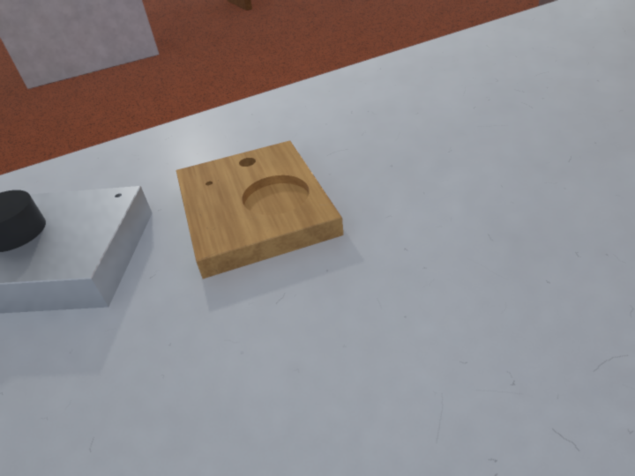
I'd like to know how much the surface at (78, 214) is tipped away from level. 0 deg.
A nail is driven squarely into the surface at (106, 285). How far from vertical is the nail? 90 deg.
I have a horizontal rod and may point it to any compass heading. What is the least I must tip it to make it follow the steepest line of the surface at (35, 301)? 90 deg.
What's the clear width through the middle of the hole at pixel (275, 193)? 4 centimeters.
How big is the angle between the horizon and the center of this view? 41 deg.
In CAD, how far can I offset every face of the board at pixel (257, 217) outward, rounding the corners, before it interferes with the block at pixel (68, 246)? 2 centimeters.
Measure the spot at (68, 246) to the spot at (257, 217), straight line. 10 centimeters.
